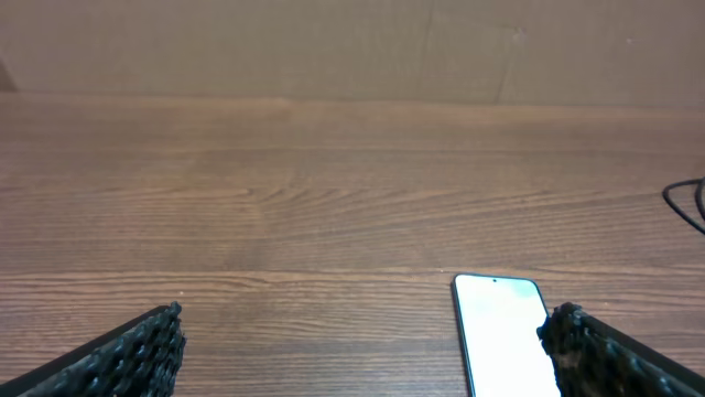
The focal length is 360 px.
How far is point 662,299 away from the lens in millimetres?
322

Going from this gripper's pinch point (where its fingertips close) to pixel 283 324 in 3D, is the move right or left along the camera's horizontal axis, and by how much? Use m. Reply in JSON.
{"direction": "left", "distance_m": 0.055}

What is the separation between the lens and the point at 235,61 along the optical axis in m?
0.573

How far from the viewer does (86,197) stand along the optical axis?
391mm

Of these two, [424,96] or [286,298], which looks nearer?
[286,298]

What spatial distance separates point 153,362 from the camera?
0.264ft

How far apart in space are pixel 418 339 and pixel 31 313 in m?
0.308

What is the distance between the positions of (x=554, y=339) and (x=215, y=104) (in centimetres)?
59.3

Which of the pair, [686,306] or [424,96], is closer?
[686,306]

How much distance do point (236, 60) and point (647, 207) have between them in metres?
0.607

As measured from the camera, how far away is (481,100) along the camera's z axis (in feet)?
2.094

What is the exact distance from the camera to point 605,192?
0.446m

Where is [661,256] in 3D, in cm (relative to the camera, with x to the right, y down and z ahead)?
(31.7, 5.9, 36.4)

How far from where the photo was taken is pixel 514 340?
283 mm

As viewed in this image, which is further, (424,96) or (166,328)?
(424,96)

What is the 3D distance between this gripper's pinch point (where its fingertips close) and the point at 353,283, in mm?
228

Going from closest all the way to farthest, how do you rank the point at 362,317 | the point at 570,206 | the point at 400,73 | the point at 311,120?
the point at 362,317 → the point at 570,206 → the point at 311,120 → the point at 400,73

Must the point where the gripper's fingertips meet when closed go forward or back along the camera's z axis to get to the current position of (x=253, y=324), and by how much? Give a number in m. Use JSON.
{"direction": "forward", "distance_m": 0.189}

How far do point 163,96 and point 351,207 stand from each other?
0.411 m

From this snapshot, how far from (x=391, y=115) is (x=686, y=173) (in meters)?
0.421

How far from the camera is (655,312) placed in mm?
312

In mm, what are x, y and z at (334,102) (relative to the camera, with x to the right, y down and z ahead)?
(-33, -165, 609)

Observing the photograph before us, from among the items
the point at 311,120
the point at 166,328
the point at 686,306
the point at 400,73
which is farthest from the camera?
the point at 400,73

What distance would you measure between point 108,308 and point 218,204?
142 mm

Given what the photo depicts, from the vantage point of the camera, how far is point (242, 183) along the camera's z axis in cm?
42.4

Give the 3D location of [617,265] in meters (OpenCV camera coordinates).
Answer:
(0.262, 0.065, 0.352)

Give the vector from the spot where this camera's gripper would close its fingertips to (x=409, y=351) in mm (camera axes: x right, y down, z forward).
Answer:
(44, 83, 178)
